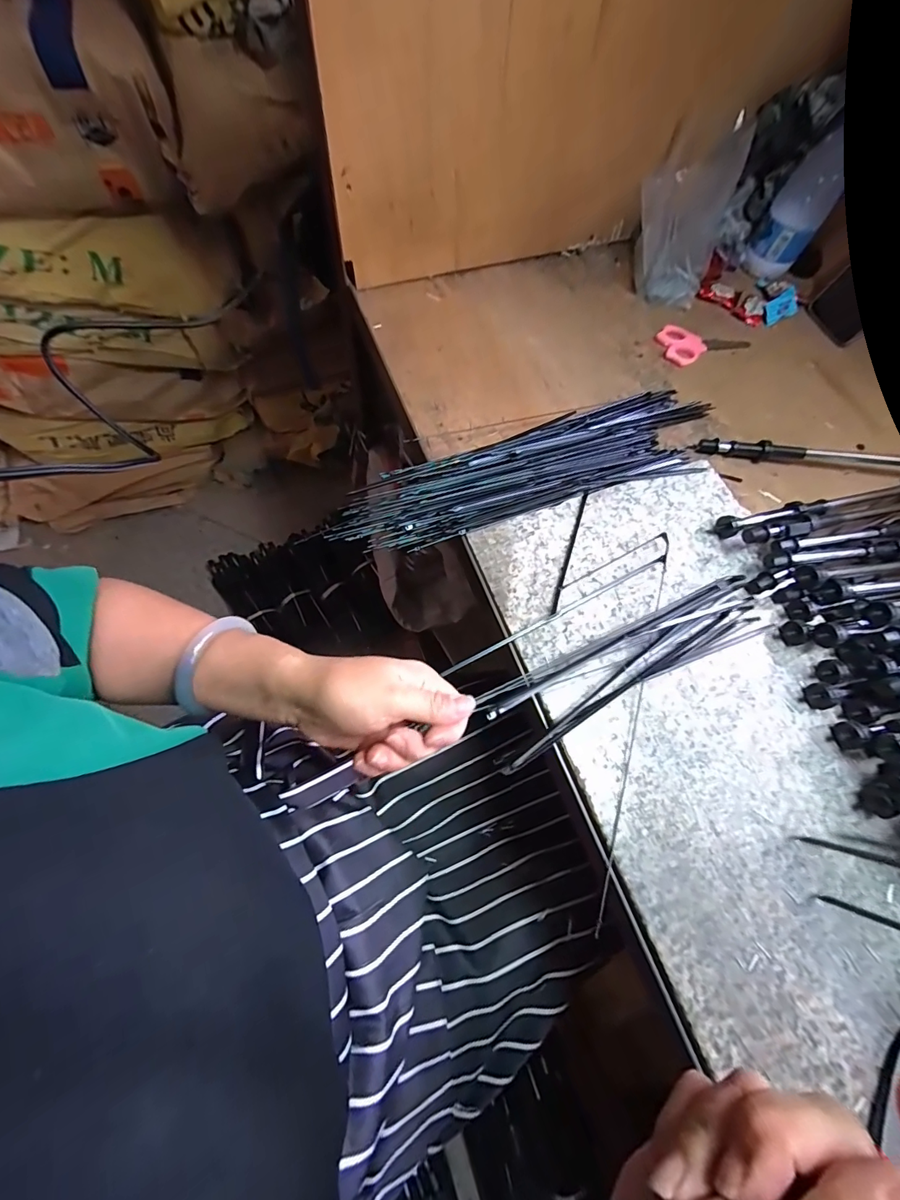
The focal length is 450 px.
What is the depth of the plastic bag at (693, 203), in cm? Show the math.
Opposite edges: (744, 123), (677, 308)
Physical span: about 22.6 cm
Apparent span = sqrt((744 - 677)^2 + (308 - 123)^2) = 197 px
Distance = focal length * physical span / apparent span = 450 * 22.6 / 197 = 51.6 cm
